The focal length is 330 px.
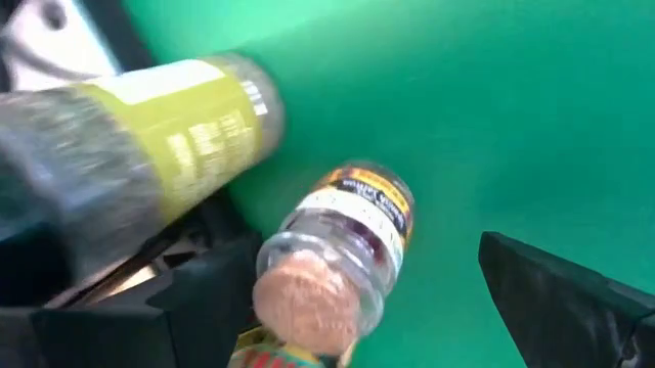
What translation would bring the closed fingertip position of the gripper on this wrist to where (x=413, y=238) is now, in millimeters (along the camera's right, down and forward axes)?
(24, 2, 26)

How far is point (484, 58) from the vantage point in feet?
0.32

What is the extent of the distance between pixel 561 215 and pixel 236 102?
0.11 m

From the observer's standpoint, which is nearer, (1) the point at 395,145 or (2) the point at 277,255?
(2) the point at 277,255

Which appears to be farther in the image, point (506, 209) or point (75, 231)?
point (506, 209)

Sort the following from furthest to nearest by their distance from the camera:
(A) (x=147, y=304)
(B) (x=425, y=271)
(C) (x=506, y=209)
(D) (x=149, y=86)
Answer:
(B) (x=425, y=271) > (C) (x=506, y=209) > (D) (x=149, y=86) > (A) (x=147, y=304)

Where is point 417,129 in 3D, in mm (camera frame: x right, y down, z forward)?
(30, -20, 115)

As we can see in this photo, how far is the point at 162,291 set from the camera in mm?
66

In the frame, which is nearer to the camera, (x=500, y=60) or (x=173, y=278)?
(x=173, y=278)

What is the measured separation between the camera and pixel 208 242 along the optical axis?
0.504 feet

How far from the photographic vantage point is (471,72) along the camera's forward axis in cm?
10.0

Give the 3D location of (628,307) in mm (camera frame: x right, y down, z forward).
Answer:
(52, 21, 58)

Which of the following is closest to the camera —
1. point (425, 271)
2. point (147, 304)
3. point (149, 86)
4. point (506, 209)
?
point (147, 304)

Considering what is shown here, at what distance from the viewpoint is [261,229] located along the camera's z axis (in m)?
0.17

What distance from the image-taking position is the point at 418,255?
139 mm

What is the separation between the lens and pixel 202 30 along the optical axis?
127 mm

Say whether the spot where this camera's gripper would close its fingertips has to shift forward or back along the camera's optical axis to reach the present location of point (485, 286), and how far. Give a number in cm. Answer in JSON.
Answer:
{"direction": "forward", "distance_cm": 2.4}

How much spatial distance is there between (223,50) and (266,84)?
0.078 feet

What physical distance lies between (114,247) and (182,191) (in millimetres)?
21

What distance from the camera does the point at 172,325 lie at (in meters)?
0.06

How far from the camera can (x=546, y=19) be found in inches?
3.45

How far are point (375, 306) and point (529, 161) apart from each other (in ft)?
0.23

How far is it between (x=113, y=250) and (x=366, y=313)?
0.06 m

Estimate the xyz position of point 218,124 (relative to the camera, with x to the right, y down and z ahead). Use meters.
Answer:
(-0.033, -0.019, 0.098)

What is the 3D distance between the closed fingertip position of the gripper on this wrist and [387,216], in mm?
14

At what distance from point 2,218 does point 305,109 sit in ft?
0.30

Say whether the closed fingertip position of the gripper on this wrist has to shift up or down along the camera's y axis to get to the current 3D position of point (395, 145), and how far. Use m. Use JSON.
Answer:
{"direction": "up", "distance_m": 0.034}
